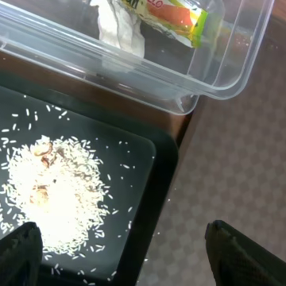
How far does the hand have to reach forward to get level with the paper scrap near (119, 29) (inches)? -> About 7.4 inches.
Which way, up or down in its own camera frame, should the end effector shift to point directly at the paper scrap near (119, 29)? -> Up.
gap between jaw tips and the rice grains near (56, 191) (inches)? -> About 6.9 inches.
